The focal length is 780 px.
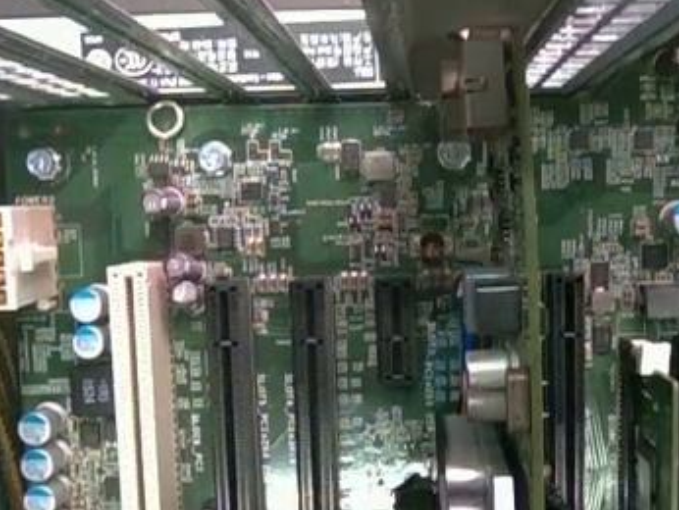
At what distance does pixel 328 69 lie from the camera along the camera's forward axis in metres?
0.15

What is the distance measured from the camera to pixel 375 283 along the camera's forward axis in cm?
18.7

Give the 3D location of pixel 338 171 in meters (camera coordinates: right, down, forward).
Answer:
(0.000, -0.020, 0.191)

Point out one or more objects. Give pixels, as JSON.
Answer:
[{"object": "gpu", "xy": [507, 438]}]

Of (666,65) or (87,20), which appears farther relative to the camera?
(666,65)

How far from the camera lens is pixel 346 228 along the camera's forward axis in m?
0.19

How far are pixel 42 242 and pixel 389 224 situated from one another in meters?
0.08

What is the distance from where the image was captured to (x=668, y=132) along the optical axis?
0.18 meters

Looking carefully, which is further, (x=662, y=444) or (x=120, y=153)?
(x=120, y=153)

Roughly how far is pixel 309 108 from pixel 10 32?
0.08 m

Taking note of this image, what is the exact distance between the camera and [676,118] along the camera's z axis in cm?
18.1

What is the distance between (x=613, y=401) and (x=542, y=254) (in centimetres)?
4.1

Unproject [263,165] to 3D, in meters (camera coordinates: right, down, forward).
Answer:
(-0.018, -0.022, 0.193)

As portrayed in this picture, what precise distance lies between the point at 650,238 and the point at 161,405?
0.13 meters

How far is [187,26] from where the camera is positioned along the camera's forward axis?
0.394 ft

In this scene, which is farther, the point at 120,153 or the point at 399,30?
the point at 120,153

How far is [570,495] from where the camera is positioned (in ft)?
0.60

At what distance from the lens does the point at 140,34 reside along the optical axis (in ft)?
0.41
